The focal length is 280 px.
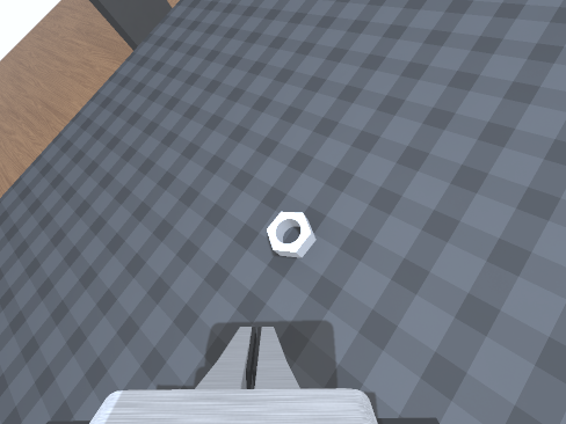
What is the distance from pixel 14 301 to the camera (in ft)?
0.828

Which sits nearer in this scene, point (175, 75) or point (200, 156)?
point (200, 156)

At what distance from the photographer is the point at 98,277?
231 millimetres

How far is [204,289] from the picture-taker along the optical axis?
0.636ft

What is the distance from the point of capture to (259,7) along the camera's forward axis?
312 millimetres

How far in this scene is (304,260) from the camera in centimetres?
17.9

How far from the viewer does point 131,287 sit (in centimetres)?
21.5

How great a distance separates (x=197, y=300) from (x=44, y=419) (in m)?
0.135

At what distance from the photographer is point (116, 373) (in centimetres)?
19.0

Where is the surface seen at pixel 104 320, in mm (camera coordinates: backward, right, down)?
(-211, -133, 81)

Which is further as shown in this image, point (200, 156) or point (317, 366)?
point (200, 156)

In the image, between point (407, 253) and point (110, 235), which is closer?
point (407, 253)

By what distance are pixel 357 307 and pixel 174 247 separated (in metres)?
0.141

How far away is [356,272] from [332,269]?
0.014 m

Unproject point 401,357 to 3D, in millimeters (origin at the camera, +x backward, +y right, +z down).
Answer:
(-141, 60, 73)

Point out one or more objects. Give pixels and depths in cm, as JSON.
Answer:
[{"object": "nut", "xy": [282, 227], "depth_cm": 18.5}]

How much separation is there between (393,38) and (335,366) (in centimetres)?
24.3

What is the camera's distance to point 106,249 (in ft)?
0.789
